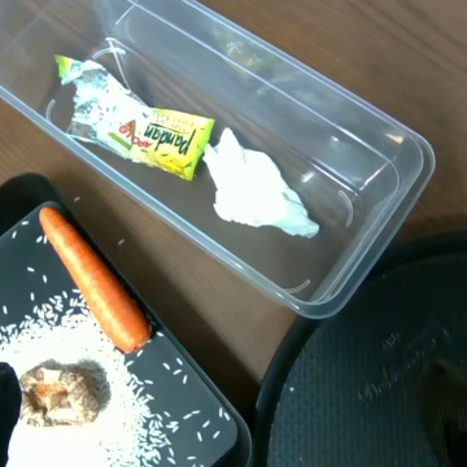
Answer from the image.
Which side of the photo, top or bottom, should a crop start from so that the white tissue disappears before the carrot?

Top.

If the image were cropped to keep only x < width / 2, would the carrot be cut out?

No.

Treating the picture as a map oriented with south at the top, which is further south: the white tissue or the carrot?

The white tissue.

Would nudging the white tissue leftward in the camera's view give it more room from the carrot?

No.

